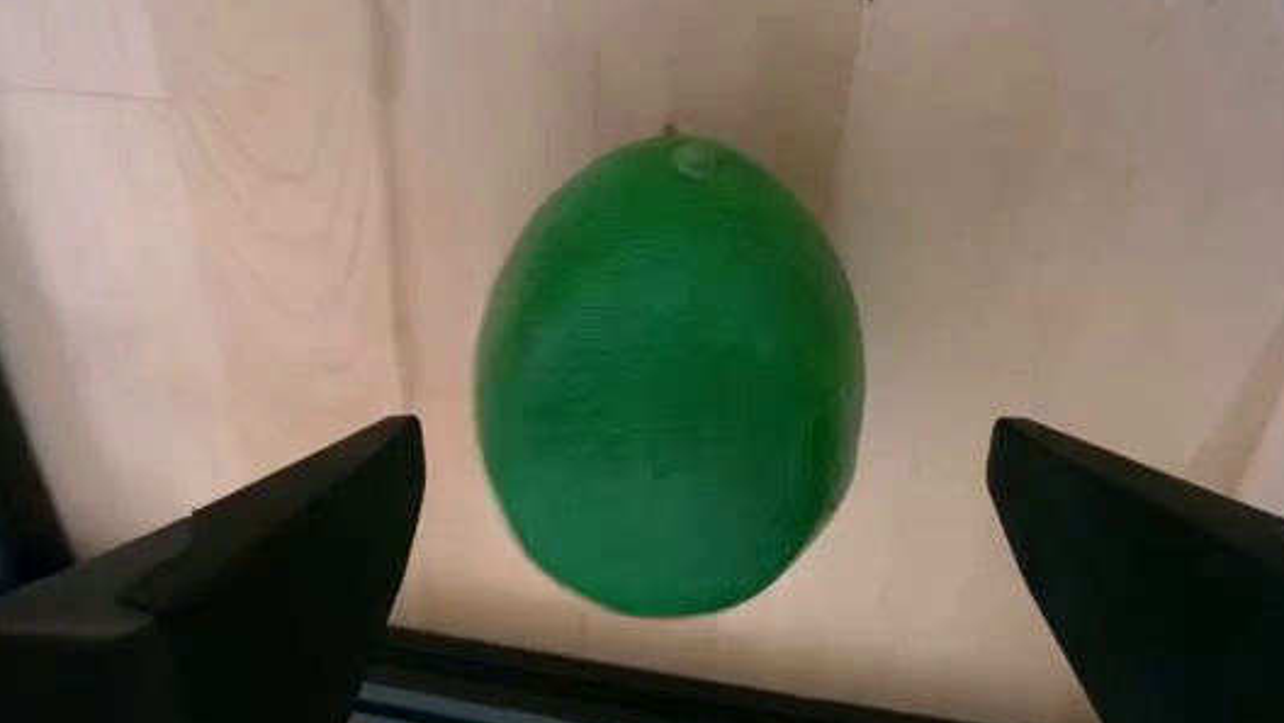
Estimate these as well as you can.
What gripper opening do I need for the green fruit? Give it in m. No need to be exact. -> 0.06 m
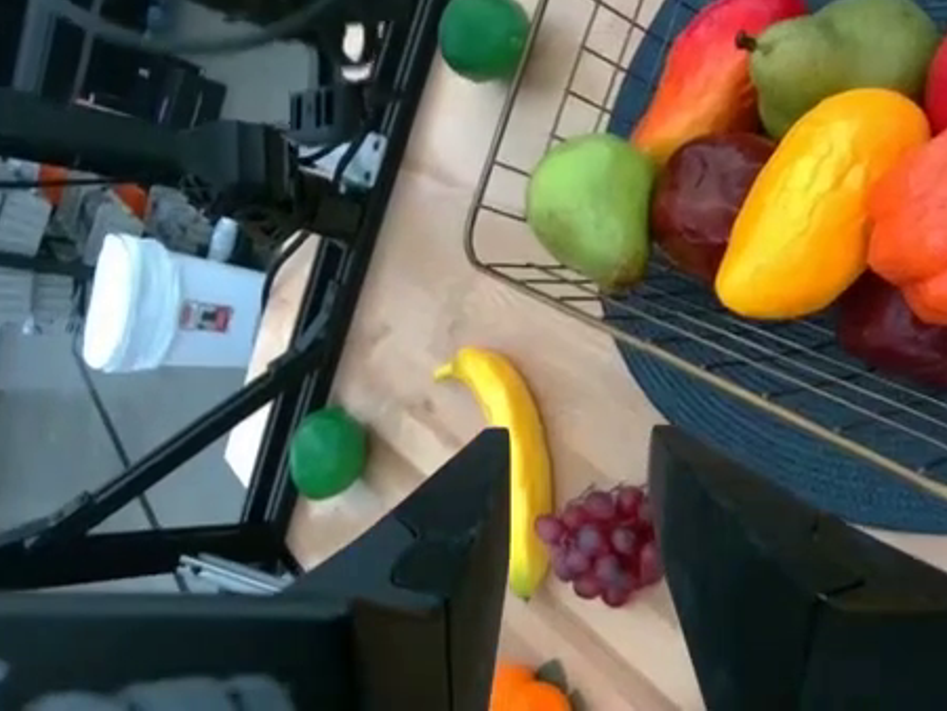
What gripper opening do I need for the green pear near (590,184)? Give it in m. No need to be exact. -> 0.07 m
